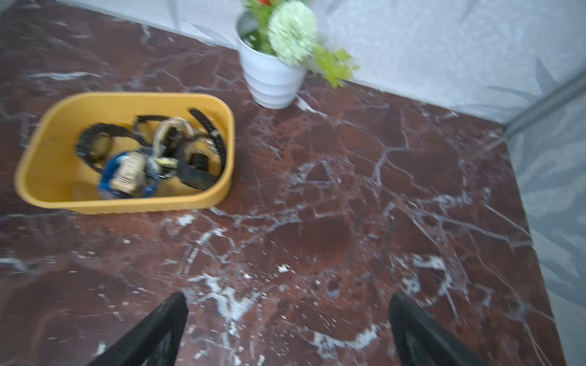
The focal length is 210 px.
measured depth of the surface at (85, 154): 11.1 in
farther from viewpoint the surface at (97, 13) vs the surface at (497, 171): the surface at (97, 13)
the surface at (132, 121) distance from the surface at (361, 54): 18.0 in
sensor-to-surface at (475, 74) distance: 16.8 in
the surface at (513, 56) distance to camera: 15.3 in
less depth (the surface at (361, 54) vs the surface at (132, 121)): the surface at (132, 121)
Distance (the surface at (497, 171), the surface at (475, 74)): 7.6 in
